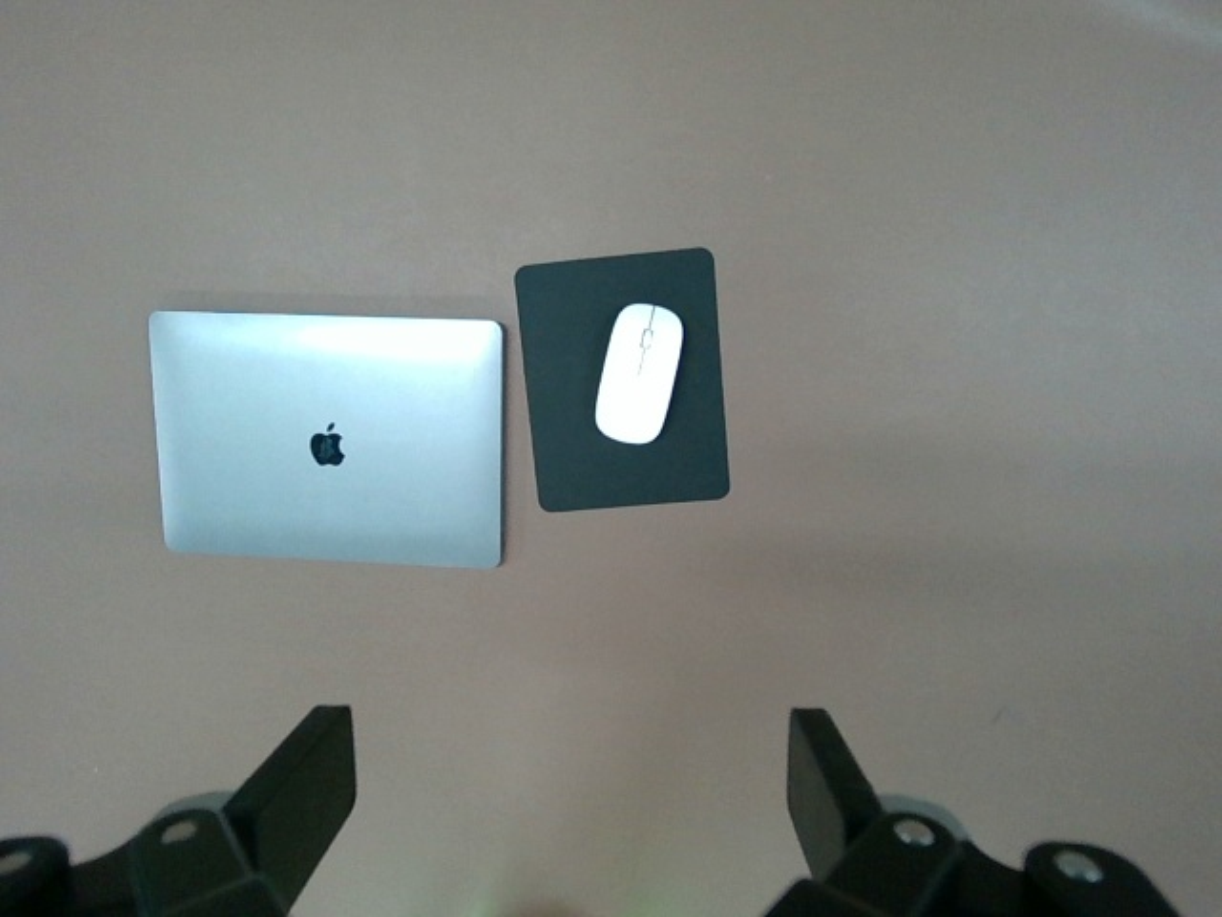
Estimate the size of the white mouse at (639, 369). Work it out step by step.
Real size ≈ 11.2 cm
Edge pixels: (624, 442), (653, 306)
Size in the image = √((653 − 624)² + (442 − 306)²) = 139 px
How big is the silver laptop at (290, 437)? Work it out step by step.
Real size ≈ 30.4 cm
Edge pixels: (158, 434), (501, 444)
Size in the image = √((501 − 158)² + (444 − 434)²) = 343 px
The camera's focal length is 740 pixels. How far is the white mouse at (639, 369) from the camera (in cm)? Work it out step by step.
Distance = focal length × real size / size in the image = 740 × 11.2 / 139 = 59.6 cm
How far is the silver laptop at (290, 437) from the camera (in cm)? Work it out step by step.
Distance = focal length × real size / size in the image = 740 × 30.4 / 343 = 65.6 cm
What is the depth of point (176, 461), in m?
0.645
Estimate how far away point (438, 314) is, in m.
0.620
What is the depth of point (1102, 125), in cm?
57.3
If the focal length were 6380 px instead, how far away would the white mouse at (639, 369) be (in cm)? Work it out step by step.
Distance = focal length × real size / size in the image = 6380 × 11.2 / 139 = 514.1 cm
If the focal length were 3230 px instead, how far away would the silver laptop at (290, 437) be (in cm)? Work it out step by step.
Distance = focal length × real size / size in the image = 3230 × 30.4 / 343 = 286.3 cm
